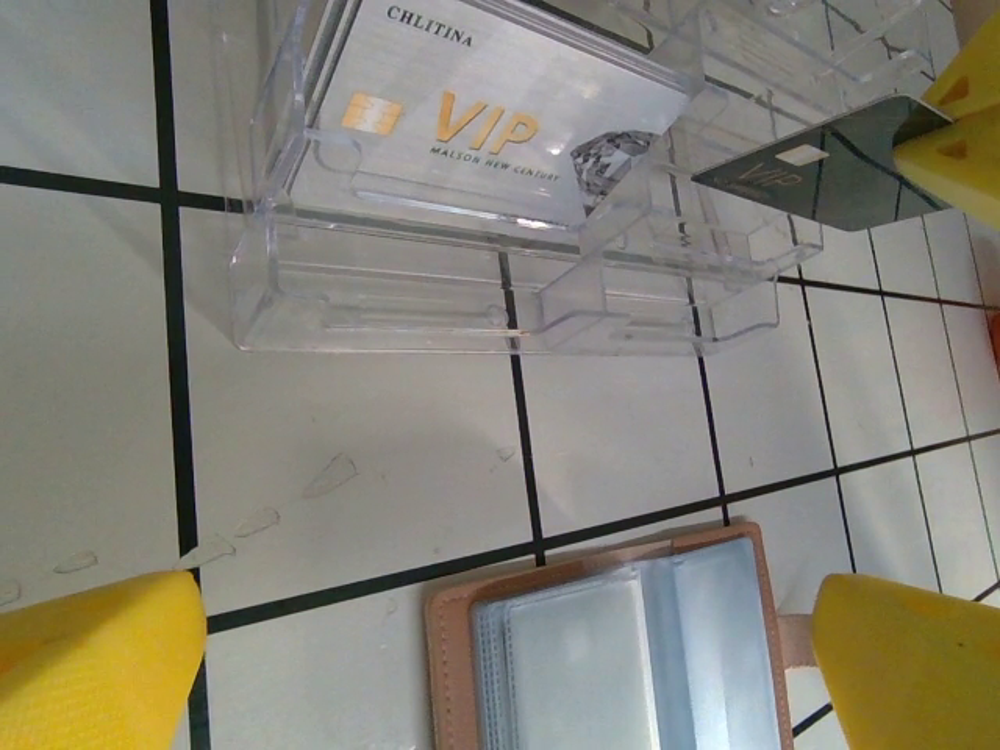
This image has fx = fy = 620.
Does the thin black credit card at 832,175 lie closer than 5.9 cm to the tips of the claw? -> No
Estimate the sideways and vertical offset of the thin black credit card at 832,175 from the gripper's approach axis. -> 8.7 cm right / 4.8 cm up
